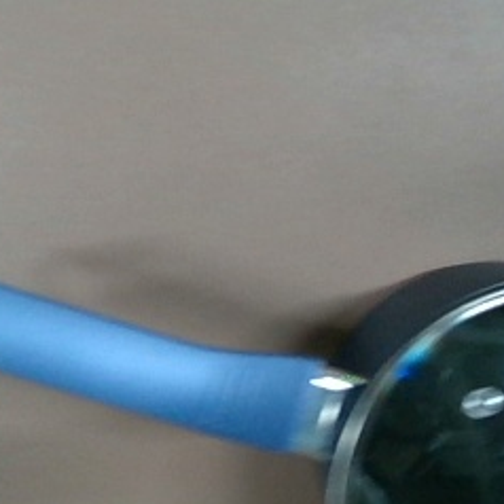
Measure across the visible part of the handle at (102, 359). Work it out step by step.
True size ~ 2.8 cm
Edge pixels: (92, 399), (112, 321)
Size in pixels = sqrt((112 - 92)**2 + (399 - 321)**2) = 81 px
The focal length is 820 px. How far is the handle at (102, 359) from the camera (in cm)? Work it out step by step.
Depth = focal length * true size / size in pixels = 820 * 2.8 / 81 = 28.3 cm
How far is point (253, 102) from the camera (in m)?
0.365
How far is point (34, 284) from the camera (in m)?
0.375
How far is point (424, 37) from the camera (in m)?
0.362
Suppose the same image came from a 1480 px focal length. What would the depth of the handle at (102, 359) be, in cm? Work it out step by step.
Depth = focal length * true size / size in pixels = 1480 * 2.8 / 81 = 51.2 cm
